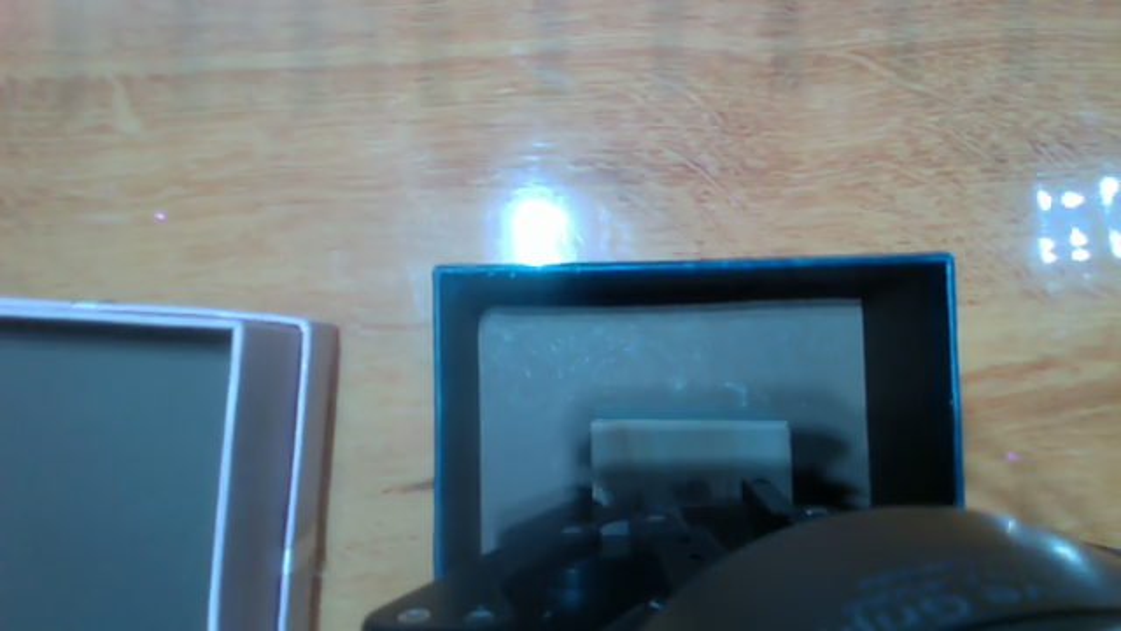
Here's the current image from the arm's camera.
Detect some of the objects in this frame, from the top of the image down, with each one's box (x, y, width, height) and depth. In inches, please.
1. blue open box: [433, 254, 530, 321], 11.5 in
2. white open box: [0, 298, 338, 333], 11.4 in

